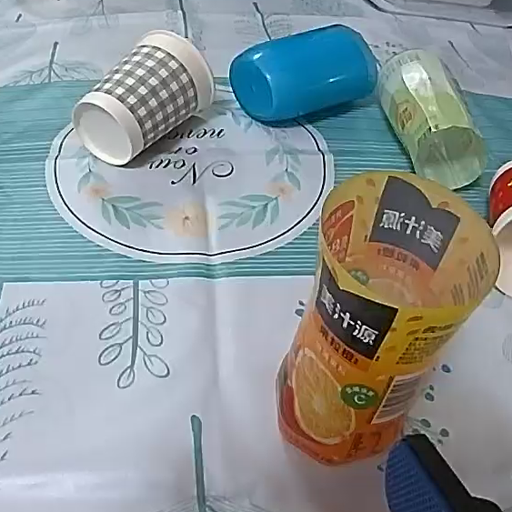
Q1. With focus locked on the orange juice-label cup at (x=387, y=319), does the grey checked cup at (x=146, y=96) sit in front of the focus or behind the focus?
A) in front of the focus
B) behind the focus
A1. B)

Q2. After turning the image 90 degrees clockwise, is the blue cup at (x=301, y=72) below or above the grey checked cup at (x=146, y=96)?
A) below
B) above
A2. A)

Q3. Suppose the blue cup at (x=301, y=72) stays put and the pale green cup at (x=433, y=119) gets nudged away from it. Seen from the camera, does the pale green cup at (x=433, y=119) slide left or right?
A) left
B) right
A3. B)

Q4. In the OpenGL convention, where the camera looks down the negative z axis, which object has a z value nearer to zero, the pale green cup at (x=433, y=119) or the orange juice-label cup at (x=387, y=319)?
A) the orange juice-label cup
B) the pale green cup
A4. A)

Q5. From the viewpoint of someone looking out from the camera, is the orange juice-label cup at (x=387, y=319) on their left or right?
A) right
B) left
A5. A)

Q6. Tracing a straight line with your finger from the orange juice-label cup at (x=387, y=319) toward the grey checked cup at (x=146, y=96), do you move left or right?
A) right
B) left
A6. B)

